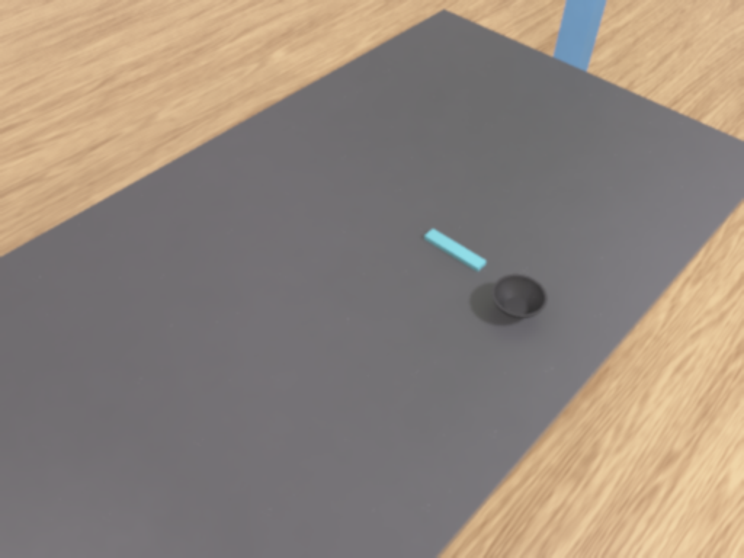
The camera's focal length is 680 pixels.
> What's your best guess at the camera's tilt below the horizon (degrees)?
around 49 degrees
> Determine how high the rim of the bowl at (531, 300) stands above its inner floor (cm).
around 3.1 cm
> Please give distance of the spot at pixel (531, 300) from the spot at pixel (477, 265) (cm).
around 11.6 cm
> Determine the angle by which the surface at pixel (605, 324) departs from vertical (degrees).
around 90 degrees
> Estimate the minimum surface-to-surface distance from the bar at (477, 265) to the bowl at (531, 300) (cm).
around 6.0 cm
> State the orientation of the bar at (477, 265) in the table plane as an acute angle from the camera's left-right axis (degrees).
around 42 degrees
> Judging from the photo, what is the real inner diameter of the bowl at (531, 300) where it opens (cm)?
around 8.3 cm
